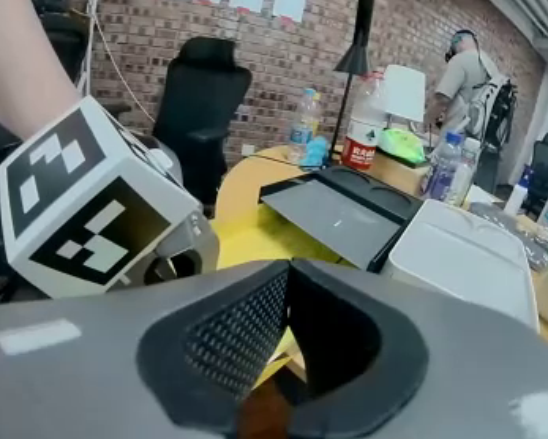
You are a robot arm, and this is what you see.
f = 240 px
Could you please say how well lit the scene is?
Brightly lit overall.
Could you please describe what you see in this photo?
A dark gripper is in the foreground, with a hand-held device bearing black-and-white square markers to its left. Beyond it are a table with bottles, a dark container and a white tray or lid, along with a black office chair. A person wearing a backpack and something on their head stands in the background on the right.
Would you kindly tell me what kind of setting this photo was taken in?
It appears to be an indoor workspace with a brick wall.
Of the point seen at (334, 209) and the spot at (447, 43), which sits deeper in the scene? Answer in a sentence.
Seen from the camera, of the point seen at (334, 209) and the spot at (447, 43) the further one is the spot at (447, 43).
